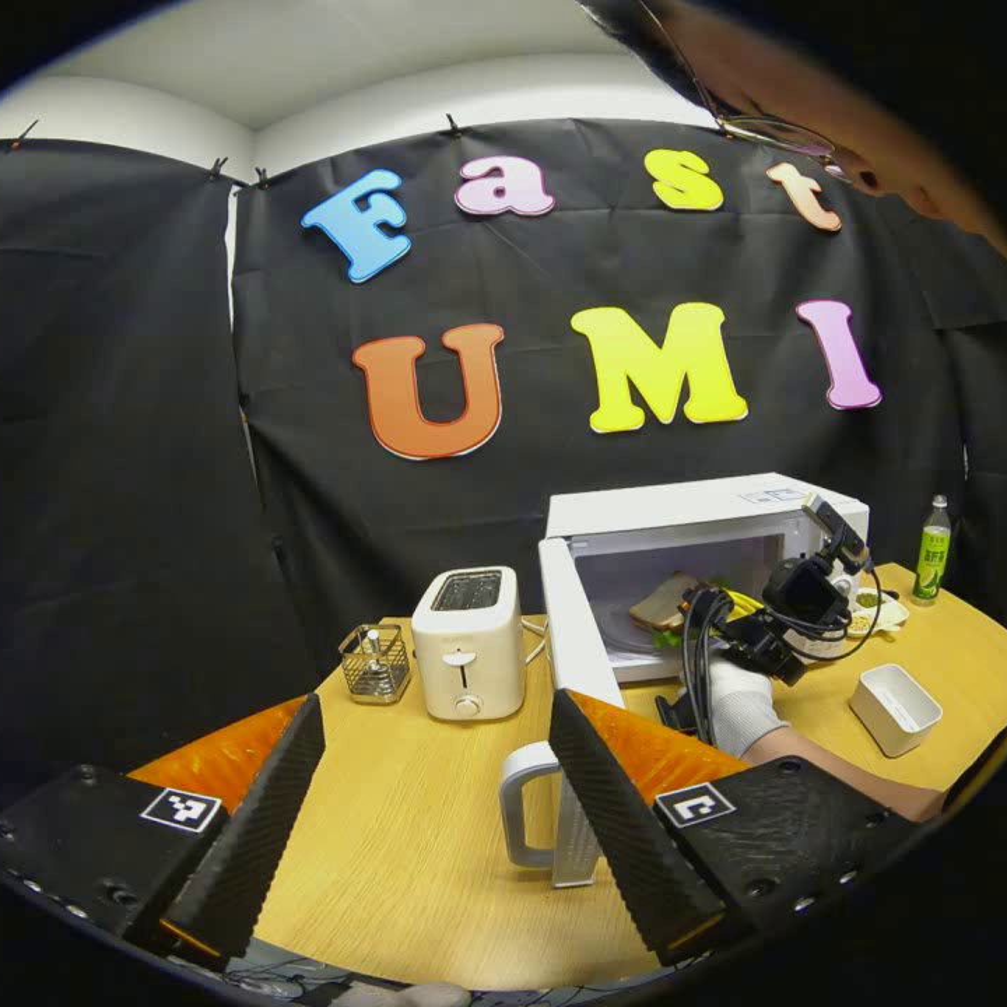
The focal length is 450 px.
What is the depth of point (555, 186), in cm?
74.8
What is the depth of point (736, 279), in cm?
72.2
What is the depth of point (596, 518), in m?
0.549
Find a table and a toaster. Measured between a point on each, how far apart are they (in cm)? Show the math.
Table: at (409, 839), depth: about 31.5 cm
Toaster: at (469, 644), depth: about 48.1 cm
Offset across the image: about 19.6 cm
Depth offset = 48.1 - 31.5 = 16.6 cm
Distance = sqrt(offset across the image^2 + depth offset^2) = sqrt(19.6^2 + 16.6^2) = 25.7 cm
